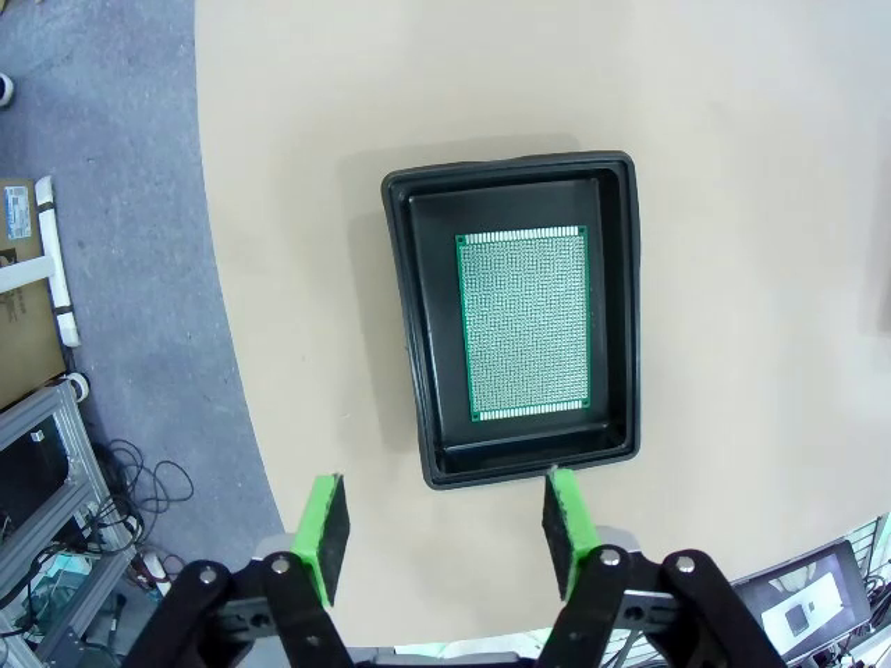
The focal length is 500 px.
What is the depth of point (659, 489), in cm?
34.9
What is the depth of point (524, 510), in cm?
34.8
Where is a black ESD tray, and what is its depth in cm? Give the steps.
Pixel: (415, 350)
Edges: (405, 332), (640, 300)
Apparent size = √((640 − 405)² + (332 − 300)²) = 237 px
True size ≈ 13.4 cm
Depth = focal length × true size / apparent size = 500 × 13.4 / 237 = 28.3 cm
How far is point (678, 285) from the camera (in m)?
0.304
